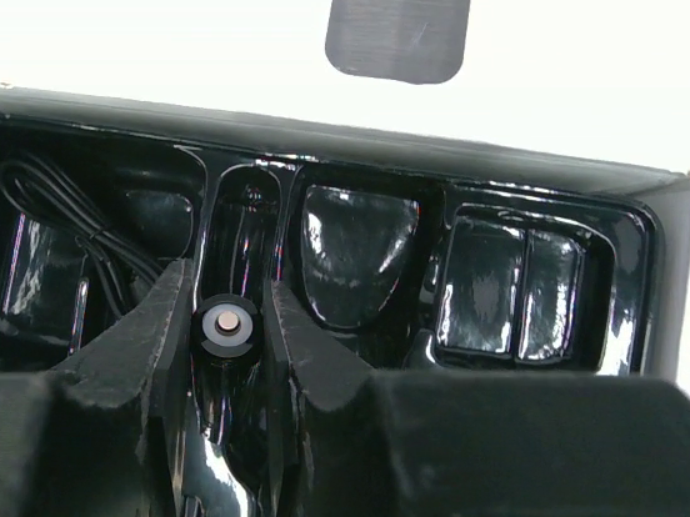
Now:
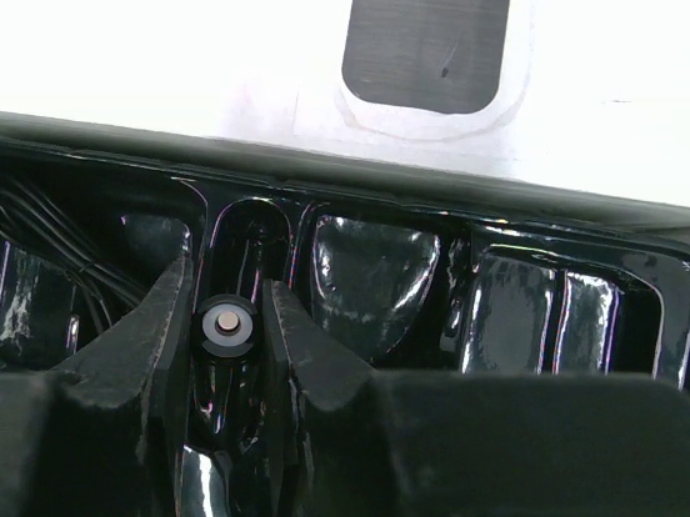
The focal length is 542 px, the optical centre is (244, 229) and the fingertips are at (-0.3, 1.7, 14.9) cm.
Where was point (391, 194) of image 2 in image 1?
[373, 158]
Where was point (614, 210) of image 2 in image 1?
[569, 169]
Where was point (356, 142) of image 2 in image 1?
[341, 111]
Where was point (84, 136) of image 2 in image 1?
[96, 110]
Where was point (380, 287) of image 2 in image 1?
[365, 253]
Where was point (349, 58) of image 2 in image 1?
[332, 41]
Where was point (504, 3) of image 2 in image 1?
out of view
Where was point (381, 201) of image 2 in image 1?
[363, 165]
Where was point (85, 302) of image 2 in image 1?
[94, 267]
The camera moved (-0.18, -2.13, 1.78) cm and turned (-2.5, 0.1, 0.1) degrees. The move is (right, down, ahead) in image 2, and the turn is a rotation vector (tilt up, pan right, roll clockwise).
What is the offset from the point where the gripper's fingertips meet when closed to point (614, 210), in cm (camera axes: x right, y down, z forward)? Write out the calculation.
Same point in image 1: (569, 169)
Lens distortion: small
Corrected for the turn = (569, 169) rotated by (2.5, -0.1, -0.1) degrees = (569, 144)
Shift in y = 144 - 210 = -66 px
Pixels from centre = 144 - 229 = -85 px
Depth = (focal length * move down - pixels from centre * move ahead) / shift = (542 * (-2.13) - (-85) * 1.78) / (-66) = (-1154.46 - (-151.3)) / (-66) = -1003.16 / (-66) = 15.2 cm
Right of the camera = (x - centre x) * depth / focal length = (614 - 244) * 15.2 / 542 = 10.4 cm
Down from the camera = (y - centre y) * depth / focal length = (210 - 229) * 15.2 / 542 = -0.5 cm
Offset = (right, down, depth) - fingertips = (10.4, -0.5, 15.2) - (-0.3, 1.7, 14.9) = (10.7, -2.2, 0.3) cm
Between the fingers? no
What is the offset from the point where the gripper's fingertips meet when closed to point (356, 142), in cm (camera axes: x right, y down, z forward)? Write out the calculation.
Same point in image 1: (341, 111)
Lens distortion: small
Corrected for the turn = (341, 111) rotated by (2.5, -0.1, -0.1) degrees = (341, 86)
Shift in y = 86 - 142 = -56 px
Pixels from centre = 86 - 229 = -143 px
Depth = (focal length * move down - pixels from centre * move ahead) / shift = (542 * (-2.13) - (-143) * 1.78) / (-56) = (-1154.46 - (-254.54)) / (-56) = -899.92 / (-56) = 16.1 cm
Right of the camera = (x - centre x) * depth / focal length = (356 - 244) * 16.1 / 542 = 3.3 cm
Down from the camera = (y - centre y) * depth / focal length = (142 - 229) * 16.1 / 542 = -2.6 cm
Offset = (right, down, depth) - fingertips = (3.3, -2.6, 16.1) - (-0.3, 1.7, 14.9) = (3.6, -4.3, 1.2) cm
Between the fingers? no
